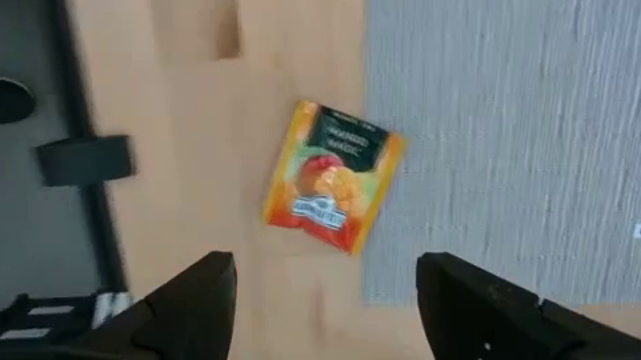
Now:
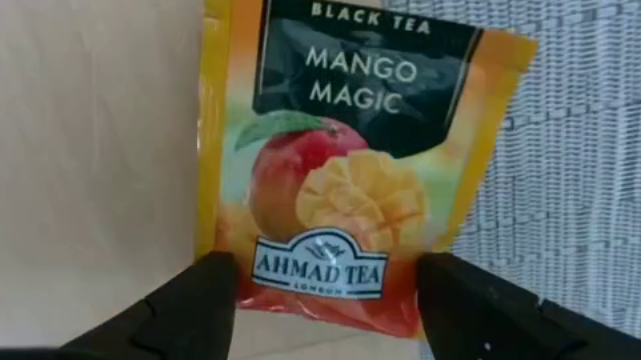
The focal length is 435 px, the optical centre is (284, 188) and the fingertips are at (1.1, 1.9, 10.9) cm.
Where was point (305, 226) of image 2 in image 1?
[317, 192]
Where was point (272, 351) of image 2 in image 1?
[292, 254]
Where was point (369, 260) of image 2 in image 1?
[338, 213]
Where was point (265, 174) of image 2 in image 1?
[305, 169]
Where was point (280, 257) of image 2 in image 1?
[304, 203]
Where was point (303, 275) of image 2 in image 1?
[312, 212]
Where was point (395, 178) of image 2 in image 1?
[352, 179]
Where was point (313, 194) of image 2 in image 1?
[322, 180]
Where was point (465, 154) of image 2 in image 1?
[381, 177]
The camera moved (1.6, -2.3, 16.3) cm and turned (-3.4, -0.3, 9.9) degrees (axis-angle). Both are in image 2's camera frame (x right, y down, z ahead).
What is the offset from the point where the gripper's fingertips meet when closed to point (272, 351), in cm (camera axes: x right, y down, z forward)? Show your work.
Match in image 1: (292, 254)
Lens distortion: small
Without the rotation = (292, 254) rotated by (3.4, 0.3, -9.9) degrees = (303, 225)
Disparity in y = 225 − 351 = -126 px
Pixels from centre = 225 − 188 = 37 px
Depth = (focal length × move down − pixels from centre × move ahead) ÷ disparity = (435 × (-2.3) − 37 × 16.3) ÷ (-126) = (-1000.5 − 603.1) ÷ (-126) = -1603.6 ÷ (-126) = 12.7 cm
Right of the camera = (x − centre x) × depth ÷ focal length = (272 − 284) × 12.7 ÷ 435 = -0.4 cm
Down from the camera = (y − centre y) × depth ÷ focal length = (351 − 188) × 12.7 ÷ 435 = 4.8 cm
From the fingertips = (right, down, depth) − fingertips = (-0.4, 4.8, 12.7) − (1.1, 1.9, 10.9) = (-1.5, 2.9, 1.8) cm
If I closed now, would that point be between the fingertips? no
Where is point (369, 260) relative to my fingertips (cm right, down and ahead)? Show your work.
Match in image 1: (338, 213)
Lens distortion: small
Without the rotation = (338, 213) rotated by (3.4, 0.3, -9.9) degrees = (342, 177)
Disparity in y = 177 − 260 = -83 px
Pixels from centre = 177 − 188 = -11 px
Depth = (focal length × move down − pixels from centre × move ahead) ÷ disparity = (435 × (-2.3) − (-11) × 16.3) ÷ (-83) = (-1000.5 − (-179.3)) ÷ (-83) = -821.2 ÷ (-83) = 9.9 cm
Right of the camera = (x − centre x) × depth ÷ focal length = (369 − 284) × 9.9 ÷ 435 = 1.9 cm
Down from the camera = (y − centre y) × depth ÷ focal length = (260 − 188) × 9.9 ÷ 435 = 1.6 cm
From the fingertips = (right, down, depth) − fingertips = (1.9, 1.6, 9.9) − (1.1, 1.9, 10.9) = (0.8, -0.3, -1.0) cm
If I closed now, would that point be between the fingertips? yes
